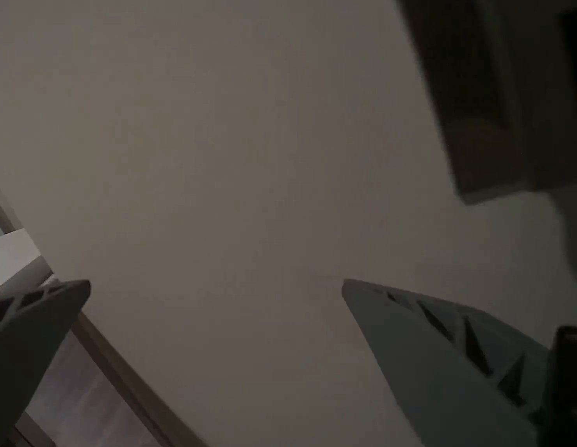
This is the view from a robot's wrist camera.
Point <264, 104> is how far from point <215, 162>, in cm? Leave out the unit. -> 4.2
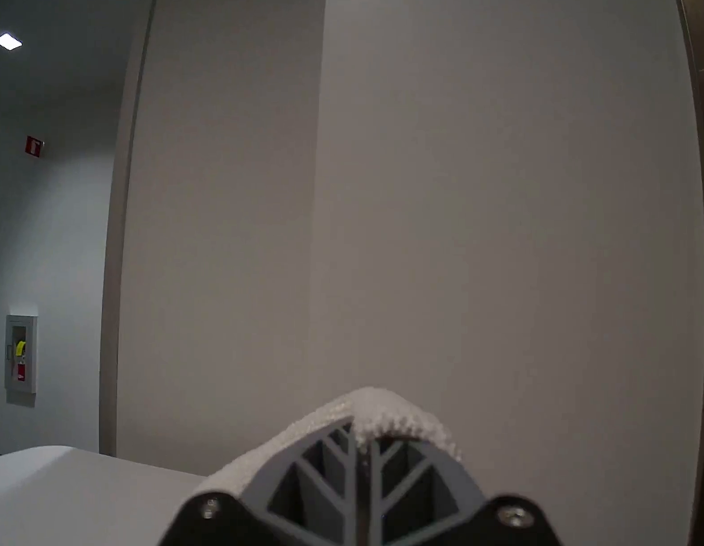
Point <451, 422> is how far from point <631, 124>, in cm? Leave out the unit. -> 24.5
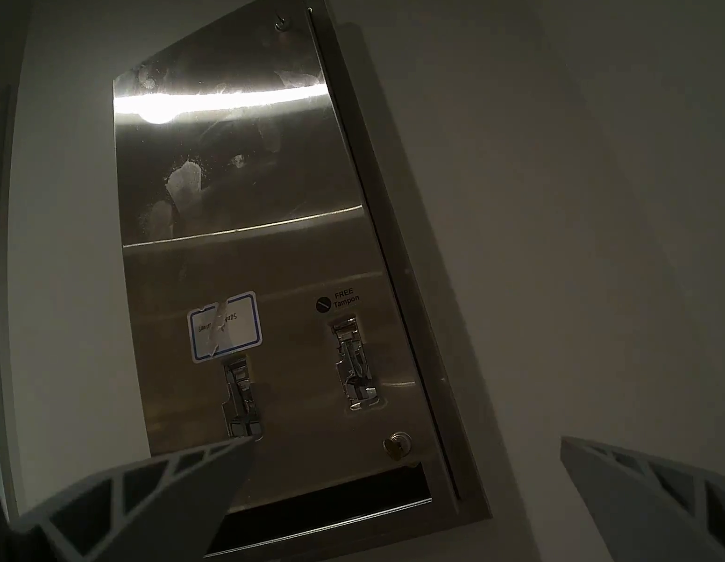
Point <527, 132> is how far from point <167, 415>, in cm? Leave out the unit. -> 49.4
